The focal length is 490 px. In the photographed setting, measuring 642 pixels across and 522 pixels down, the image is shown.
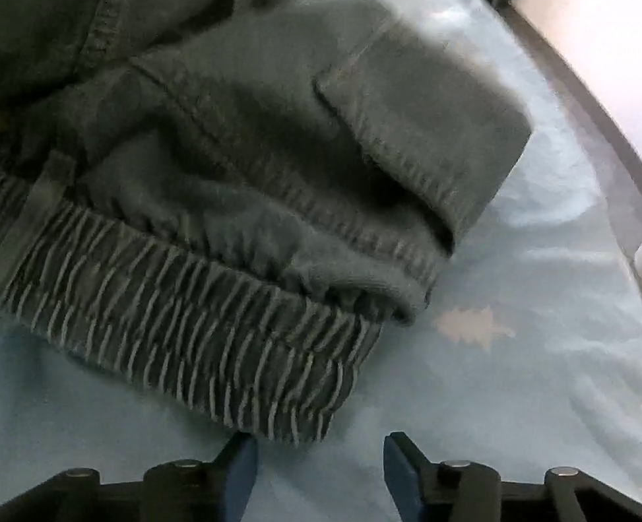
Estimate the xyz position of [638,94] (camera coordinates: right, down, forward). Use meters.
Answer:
(0.919, -0.520, 1.158)

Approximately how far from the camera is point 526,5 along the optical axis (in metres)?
1.747

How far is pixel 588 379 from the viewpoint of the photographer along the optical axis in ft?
0.662

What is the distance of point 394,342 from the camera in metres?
0.205

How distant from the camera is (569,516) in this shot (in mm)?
66

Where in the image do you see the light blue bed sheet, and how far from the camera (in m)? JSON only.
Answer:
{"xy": [525, 365], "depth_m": 0.203}

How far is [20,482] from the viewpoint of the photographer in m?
0.150

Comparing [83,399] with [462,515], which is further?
[83,399]

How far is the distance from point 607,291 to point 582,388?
0.070m

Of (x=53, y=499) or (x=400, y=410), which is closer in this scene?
(x=53, y=499)

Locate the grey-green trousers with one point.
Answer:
(169, 108)

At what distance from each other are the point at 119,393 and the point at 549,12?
2.002 meters

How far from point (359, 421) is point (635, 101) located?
145.7 cm

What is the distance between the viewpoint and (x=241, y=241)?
0.151m

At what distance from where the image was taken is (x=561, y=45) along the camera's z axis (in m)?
1.543

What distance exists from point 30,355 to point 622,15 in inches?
65.10

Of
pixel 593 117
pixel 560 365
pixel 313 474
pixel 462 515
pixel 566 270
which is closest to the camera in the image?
pixel 462 515

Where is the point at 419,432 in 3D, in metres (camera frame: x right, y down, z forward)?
(0.039, 0.067, 0.181)

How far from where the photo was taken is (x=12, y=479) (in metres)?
0.150
